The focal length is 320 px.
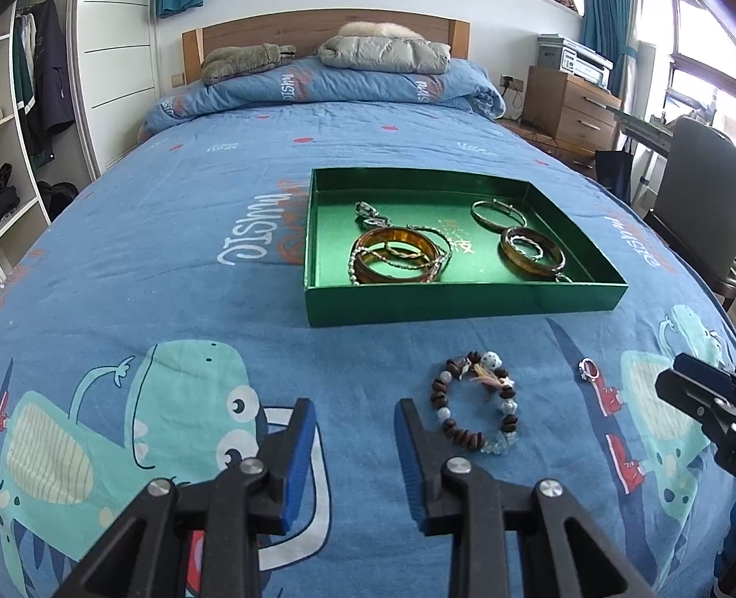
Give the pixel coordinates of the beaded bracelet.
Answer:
(475, 401)

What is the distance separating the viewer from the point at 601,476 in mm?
138

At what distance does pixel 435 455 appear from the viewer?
0.259 ft

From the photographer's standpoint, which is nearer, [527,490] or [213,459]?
[527,490]

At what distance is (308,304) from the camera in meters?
0.201

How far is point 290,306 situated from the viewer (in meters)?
0.230

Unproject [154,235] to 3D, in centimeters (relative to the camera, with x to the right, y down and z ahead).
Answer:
(-25.5, -8.2, 30.9)

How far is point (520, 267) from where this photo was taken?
279mm

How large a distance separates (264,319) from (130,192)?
1.565 feet

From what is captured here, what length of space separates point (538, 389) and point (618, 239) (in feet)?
1.218

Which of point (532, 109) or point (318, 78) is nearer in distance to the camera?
point (318, 78)

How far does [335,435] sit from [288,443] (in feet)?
0.293

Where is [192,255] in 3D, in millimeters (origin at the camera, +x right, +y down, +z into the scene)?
(-172, -46, 274)

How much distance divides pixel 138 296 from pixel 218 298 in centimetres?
9.2

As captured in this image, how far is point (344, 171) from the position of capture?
0.353 meters

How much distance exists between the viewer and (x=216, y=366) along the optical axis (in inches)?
7.49

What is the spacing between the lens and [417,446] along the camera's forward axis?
0.273 ft

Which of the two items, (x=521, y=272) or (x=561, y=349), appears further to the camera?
(x=521, y=272)
